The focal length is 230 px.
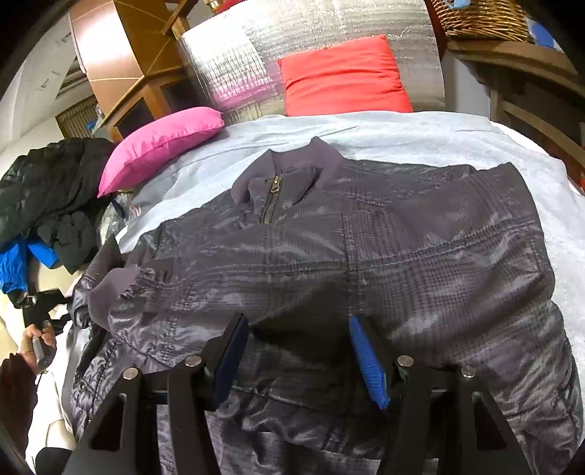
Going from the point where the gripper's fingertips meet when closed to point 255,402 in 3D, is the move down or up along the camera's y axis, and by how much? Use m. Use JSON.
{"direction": "down", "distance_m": 0.047}

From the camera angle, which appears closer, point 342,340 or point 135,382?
point 135,382

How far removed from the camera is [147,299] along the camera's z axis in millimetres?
192

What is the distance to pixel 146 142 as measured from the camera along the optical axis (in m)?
0.41

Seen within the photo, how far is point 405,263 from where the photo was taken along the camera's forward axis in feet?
0.46

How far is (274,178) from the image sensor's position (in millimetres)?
277

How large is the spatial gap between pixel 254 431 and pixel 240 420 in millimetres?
10

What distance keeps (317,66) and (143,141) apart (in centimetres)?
57.7

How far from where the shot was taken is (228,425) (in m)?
0.10

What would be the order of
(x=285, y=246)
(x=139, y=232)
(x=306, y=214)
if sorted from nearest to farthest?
1. (x=285, y=246)
2. (x=306, y=214)
3. (x=139, y=232)

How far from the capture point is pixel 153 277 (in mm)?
219

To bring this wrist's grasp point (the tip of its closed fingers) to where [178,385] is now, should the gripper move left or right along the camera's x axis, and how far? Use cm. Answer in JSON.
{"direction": "left", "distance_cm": 4.1}

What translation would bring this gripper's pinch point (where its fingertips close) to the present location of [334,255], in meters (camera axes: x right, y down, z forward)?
(0.026, -0.037, 0.034)

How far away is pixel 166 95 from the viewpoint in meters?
0.62

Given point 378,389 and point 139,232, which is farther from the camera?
point 139,232

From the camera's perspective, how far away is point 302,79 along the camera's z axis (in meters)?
0.57

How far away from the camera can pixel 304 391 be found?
108mm

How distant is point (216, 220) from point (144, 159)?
14.96 inches

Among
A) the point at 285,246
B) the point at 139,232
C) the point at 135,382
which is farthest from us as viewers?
the point at 139,232

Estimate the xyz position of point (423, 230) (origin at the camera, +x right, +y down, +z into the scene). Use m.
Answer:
(0.093, -0.020, 0.146)

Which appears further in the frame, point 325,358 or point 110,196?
point 110,196

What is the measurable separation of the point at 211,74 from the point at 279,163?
78.0 centimetres

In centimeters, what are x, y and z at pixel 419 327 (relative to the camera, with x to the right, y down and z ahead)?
(7.0, 4.0, 11.0)

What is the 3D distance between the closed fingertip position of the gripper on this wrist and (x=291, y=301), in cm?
1.9

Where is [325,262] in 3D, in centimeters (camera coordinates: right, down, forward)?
(2.0, 0.4, 16.2)

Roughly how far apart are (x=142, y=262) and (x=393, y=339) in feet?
1.06

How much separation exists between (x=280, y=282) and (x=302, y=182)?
0.14 metres
